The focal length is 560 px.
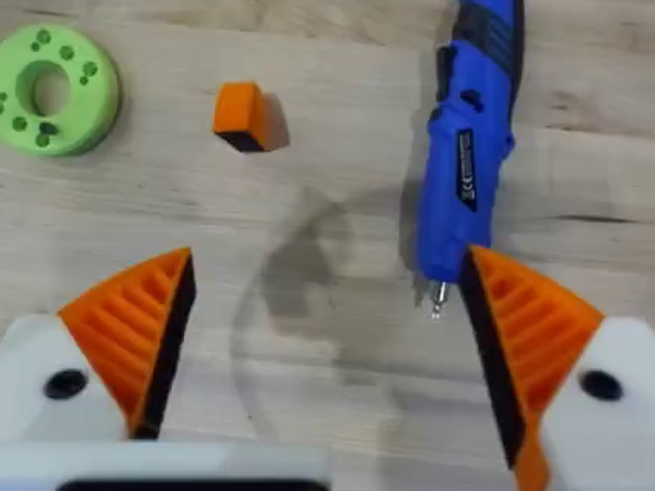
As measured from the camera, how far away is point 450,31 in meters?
0.387

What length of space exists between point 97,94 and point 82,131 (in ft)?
0.088

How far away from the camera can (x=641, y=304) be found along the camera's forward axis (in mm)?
390

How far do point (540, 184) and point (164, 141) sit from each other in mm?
263

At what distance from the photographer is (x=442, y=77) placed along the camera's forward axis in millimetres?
365

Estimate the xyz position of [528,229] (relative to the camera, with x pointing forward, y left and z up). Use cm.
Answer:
(39.0, -13.9, 1.1)

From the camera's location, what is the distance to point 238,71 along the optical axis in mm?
390

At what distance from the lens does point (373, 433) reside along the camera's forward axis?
0.397 meters

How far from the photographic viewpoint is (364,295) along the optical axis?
0.394 m

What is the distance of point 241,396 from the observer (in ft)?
1.304

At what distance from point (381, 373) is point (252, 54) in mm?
241

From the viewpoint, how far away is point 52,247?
39.6 cm

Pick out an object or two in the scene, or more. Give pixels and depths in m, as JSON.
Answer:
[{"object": "blue screwdriver", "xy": [467, 120], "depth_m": 0.348}]

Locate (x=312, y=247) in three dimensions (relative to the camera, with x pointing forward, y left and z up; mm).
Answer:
(393, 11, -2)

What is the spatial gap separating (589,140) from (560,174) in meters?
0.030
